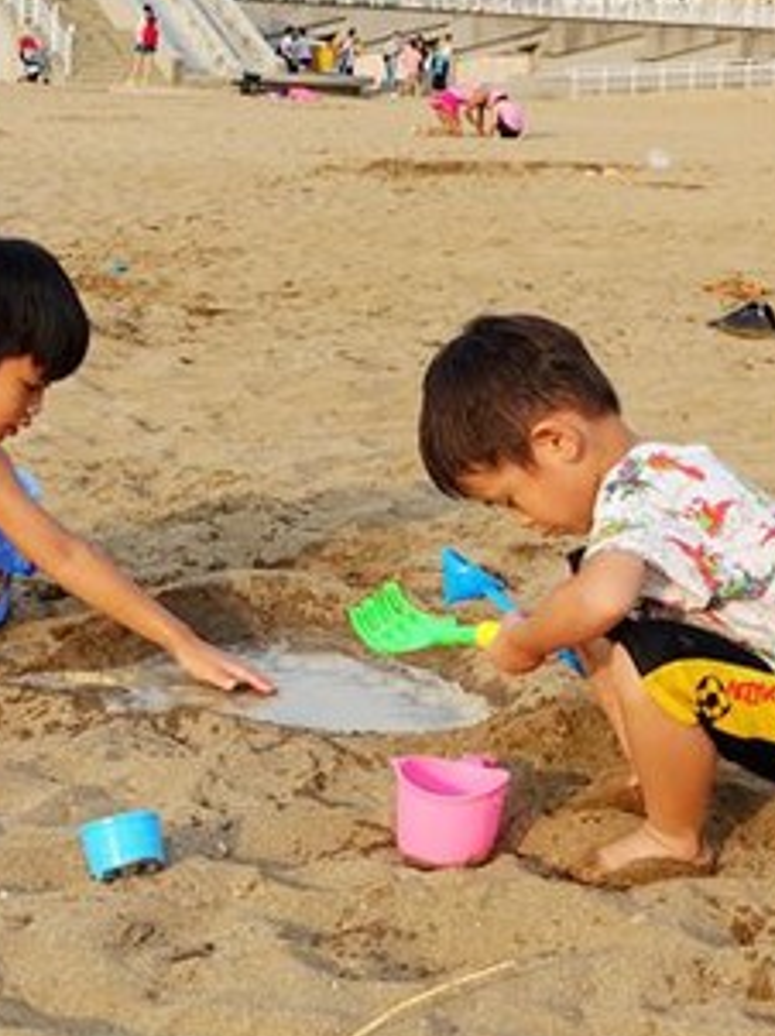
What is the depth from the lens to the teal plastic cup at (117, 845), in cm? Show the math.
Edge pixels: (81, 855), (164, 832)
True size across the view ≈ 13.5 cm
Size in pixels = √((164 - 81)² + (855 - 832)²) = 86 px
Focal length ≈ 1960 px
Distance from the camera = focal length · true size / size in pixels = 1960 · 13.5 / 86 = 307.7 cm
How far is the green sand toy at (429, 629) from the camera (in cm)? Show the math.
Edge pixels: (360, 599), (482, 647)
True size across the view ≈ 27.8 cm
Size in pixels = √((482 - 360)² + (647 - 599)²) = 131 px
Distance from the camera = focal length · true size / size in pixels = 1960 · 27.8 / 131 = 415.9 cm
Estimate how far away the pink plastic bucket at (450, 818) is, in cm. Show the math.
Edge pixels: (392, 809), (507, 809)
True size across the view ≈ 18.2 cm
Size in pixels = 507 - 392 = 115 px
Distance from the camera = focal length · true size / size in pixels = 1960 · 18.2 / 115 = 310.2 cm
